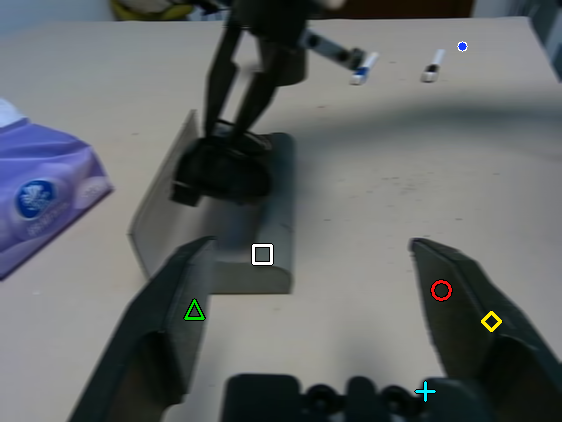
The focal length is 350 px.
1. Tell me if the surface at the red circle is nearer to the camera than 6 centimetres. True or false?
False.
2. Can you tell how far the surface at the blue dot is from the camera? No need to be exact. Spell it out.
Fifty centimetres.
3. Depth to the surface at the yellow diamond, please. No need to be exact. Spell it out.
Seven centimetres.
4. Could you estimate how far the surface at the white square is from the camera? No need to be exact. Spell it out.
Nineteen centimetres.
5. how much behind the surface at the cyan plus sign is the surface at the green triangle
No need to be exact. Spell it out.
Four centimetres.
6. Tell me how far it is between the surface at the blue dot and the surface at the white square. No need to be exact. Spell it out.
Forty-nine centimetres.
